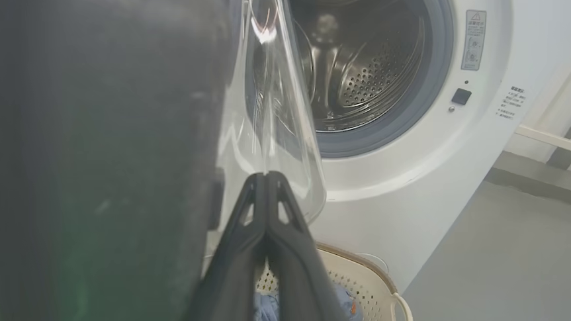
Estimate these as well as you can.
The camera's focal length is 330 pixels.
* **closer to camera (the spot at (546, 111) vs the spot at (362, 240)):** The spot at (362, 240).
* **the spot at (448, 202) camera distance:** 526 mm.
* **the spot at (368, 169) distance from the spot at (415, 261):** 188 mm.
